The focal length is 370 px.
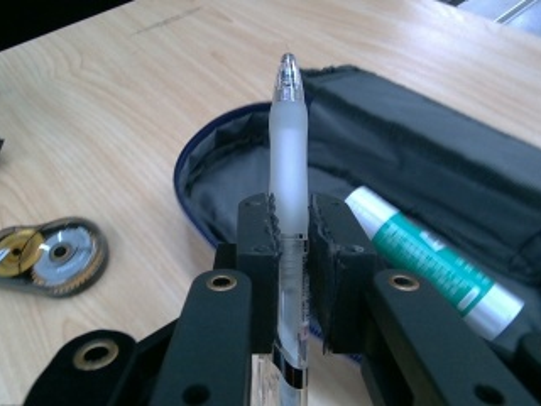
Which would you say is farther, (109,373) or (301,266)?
(301,266)

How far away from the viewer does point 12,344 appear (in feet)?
0.627

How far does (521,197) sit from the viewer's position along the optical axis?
0.609 feet

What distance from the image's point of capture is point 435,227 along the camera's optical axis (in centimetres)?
22.0

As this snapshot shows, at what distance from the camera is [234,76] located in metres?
0.333

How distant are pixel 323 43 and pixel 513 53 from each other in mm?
176

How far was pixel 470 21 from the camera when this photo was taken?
15.23 inches

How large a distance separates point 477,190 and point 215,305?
18.3cm

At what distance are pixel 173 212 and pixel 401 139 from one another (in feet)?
0.490

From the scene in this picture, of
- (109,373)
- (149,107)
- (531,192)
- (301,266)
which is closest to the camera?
(109,373)

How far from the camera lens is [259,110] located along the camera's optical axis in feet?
0.802

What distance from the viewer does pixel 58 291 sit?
201 mm

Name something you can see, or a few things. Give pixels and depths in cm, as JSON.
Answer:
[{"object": "green-banded tube", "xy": [425, 257], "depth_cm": 18.4}, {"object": "tape roller", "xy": [41, 254], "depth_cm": 20.6}, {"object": "open case", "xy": [443, 170], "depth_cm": 20.7}, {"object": "pen", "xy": [288, 153], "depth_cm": 10.8}]

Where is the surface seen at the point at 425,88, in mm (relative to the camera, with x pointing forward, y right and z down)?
(317, 132, -98)

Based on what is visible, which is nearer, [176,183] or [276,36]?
[176,183]

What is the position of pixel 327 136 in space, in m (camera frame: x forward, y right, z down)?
(0.248, 0.038, -0.045)

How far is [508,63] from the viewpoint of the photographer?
33.9 cm

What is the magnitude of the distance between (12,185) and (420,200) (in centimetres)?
28.0
